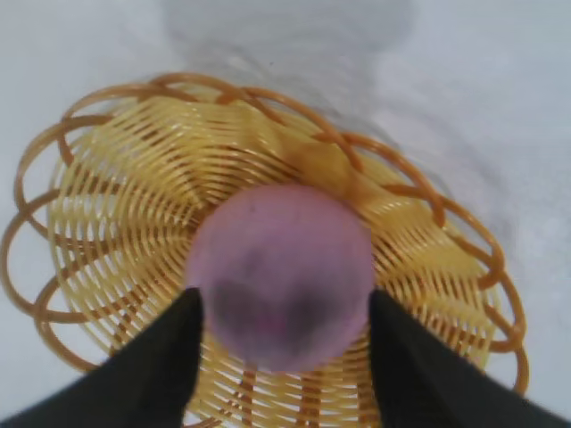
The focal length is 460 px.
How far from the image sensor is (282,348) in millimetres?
126

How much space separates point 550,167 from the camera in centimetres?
15.4

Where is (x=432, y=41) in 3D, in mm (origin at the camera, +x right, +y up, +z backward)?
(47, 53, -150)

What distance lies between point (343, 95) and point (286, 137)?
0.093 feet

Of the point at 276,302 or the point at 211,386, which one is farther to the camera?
the point at 211,386

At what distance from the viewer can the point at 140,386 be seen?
77 mm

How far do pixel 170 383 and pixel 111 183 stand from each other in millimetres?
81

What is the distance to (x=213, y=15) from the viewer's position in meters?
0.154

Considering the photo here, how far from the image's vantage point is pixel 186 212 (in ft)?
0.532

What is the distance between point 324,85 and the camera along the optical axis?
15.9cm

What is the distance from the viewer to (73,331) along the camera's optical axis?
20.2 cm

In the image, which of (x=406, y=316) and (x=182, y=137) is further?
(x=182, y=137)

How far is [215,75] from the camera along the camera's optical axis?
160 mm

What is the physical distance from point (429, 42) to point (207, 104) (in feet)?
0.245

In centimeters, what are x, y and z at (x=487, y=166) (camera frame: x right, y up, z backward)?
(6.8, 1.3, -15.7)

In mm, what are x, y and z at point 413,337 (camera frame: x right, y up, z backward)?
(26, -28, -95)

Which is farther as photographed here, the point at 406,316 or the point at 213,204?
the point at 213,204

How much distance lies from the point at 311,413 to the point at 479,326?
0.071 m

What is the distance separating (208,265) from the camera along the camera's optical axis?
13.2 centimetres

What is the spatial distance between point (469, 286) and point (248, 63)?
0.343 ft

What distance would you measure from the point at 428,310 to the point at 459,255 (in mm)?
25
